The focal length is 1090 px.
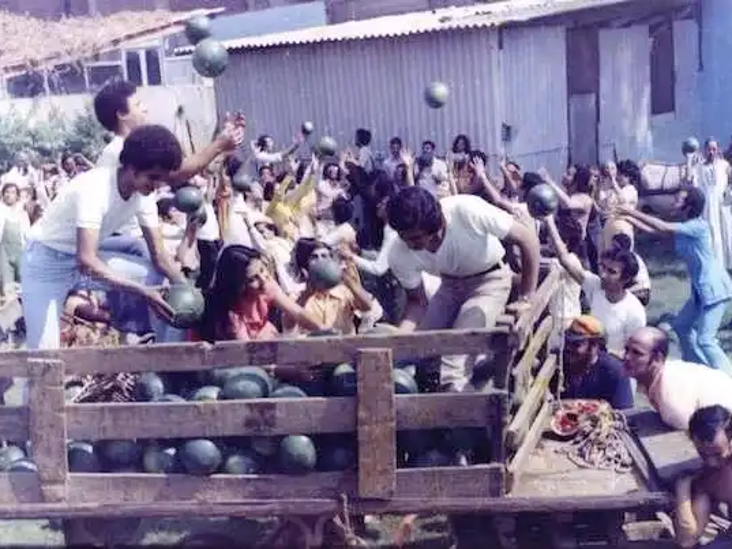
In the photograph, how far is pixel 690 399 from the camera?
235 inches

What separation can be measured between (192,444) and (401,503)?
104cm

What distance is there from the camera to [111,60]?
24307 millimetres

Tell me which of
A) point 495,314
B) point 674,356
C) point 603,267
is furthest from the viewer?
point 674,356

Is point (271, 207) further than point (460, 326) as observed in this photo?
Yes

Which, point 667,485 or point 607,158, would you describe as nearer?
point 667,485

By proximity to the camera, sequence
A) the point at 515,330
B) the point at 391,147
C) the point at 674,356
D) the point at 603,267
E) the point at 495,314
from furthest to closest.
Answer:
the point at 391,147 → the point at 674,356 → the point at 603,267 → the point at 495,314 → the point at 515,330

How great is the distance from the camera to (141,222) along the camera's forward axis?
6.76 metres

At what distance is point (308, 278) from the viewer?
7.35m

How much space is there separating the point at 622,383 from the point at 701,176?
7.78m

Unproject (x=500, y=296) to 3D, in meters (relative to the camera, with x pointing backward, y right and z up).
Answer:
(-6.44, 0.80, -0.13)

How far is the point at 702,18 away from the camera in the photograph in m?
20.5

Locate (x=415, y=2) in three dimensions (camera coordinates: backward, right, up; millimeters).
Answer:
(-25823, 1166, 6480)

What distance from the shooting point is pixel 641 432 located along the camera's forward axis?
5954 mm

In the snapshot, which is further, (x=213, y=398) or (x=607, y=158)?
(x=607, y=158)

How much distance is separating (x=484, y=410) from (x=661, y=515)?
1387 millimetres

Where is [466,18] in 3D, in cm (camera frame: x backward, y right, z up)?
(-1759, 163, 415)

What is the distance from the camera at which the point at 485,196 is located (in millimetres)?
10214

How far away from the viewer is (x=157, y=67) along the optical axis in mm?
24318

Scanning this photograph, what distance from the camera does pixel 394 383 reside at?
5.23 m

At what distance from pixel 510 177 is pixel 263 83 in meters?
7.39

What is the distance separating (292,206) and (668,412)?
630cm

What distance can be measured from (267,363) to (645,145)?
15946 millimetres
